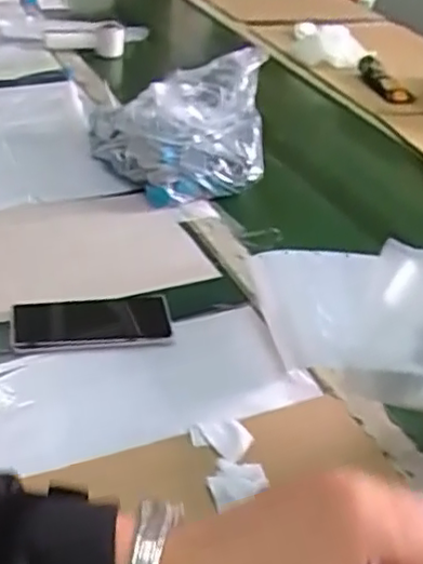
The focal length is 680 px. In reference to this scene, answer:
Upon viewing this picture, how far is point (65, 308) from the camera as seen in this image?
27.46 inches

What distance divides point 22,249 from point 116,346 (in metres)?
0.198

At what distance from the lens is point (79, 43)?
4.477 ft

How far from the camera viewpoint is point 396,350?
0.552 meters

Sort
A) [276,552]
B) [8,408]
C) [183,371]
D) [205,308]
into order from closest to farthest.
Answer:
[276,552] → [8,408] → [183,371] → [205,308]

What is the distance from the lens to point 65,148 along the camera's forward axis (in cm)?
101.0

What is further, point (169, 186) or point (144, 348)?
point (169, 186)

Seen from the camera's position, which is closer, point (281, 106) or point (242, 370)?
point (242, 370)

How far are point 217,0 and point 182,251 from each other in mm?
1345

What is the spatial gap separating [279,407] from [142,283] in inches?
8.70

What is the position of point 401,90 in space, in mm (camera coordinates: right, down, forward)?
(351, -354, 1345)

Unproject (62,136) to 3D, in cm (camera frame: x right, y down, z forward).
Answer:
(-22.6, -21.9, 103.5)

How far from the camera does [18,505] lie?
0.990 feet

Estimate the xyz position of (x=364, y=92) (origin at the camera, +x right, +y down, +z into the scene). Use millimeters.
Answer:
(310, -387, 1478)

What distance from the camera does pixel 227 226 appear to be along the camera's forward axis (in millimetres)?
875

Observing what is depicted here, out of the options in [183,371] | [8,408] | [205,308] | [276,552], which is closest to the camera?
[276,552]

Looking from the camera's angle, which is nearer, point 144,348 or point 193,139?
point 144,348

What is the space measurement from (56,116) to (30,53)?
0.360m

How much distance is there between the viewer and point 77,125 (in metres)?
1.034

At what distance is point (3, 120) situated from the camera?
1076 mm

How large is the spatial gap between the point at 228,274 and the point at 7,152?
41.8 cm

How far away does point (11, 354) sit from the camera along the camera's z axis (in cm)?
63.6

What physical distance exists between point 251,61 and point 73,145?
279 millimetres
